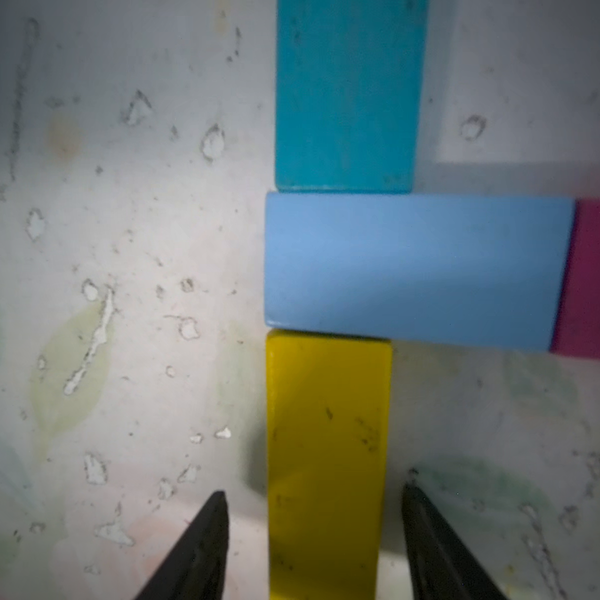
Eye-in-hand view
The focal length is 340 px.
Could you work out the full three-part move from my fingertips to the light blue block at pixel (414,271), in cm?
right by 1.7, up by 6.3, forward by 0.2
